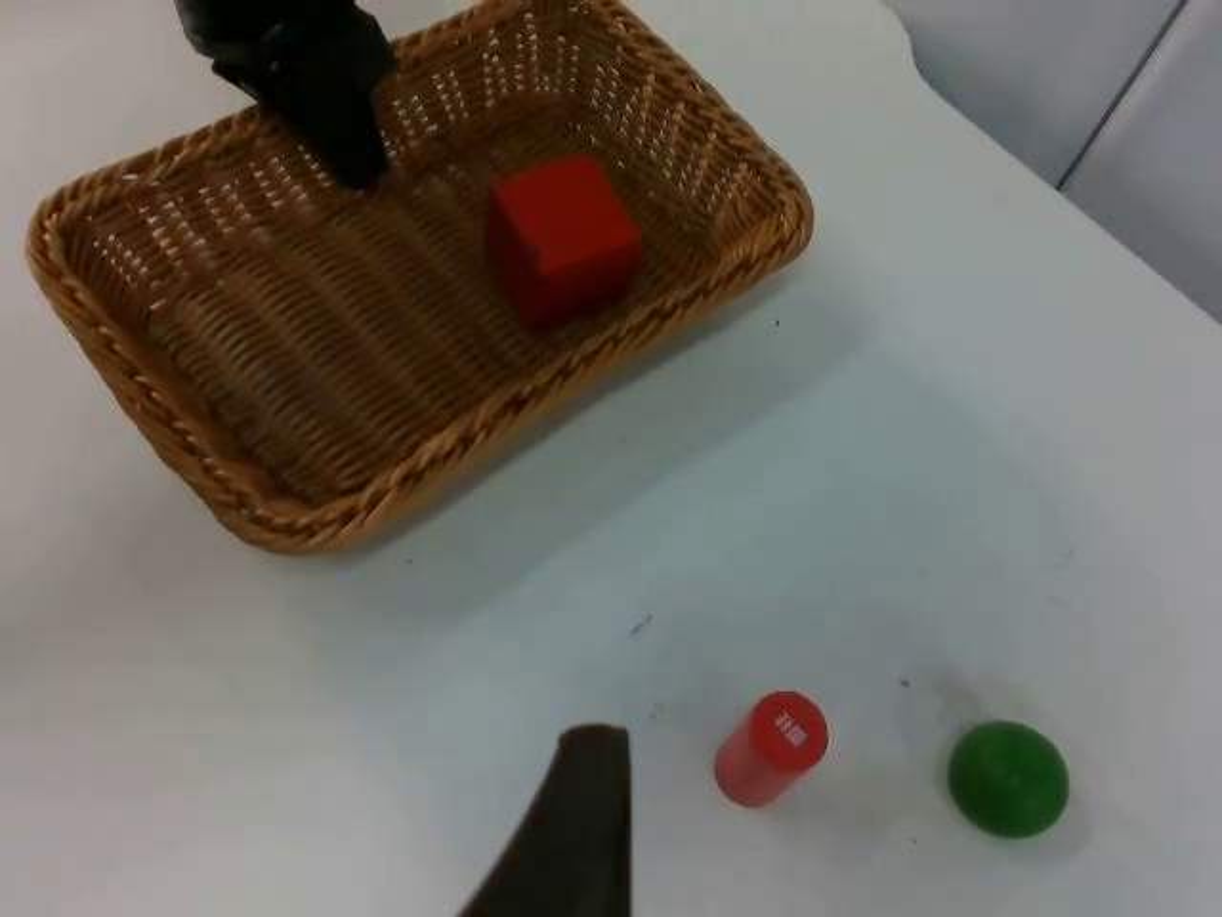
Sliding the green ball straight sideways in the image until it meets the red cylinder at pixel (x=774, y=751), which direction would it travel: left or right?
Left
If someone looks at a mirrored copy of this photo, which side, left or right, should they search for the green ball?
Left
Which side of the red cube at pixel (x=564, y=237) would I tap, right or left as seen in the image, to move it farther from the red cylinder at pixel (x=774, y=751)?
Right
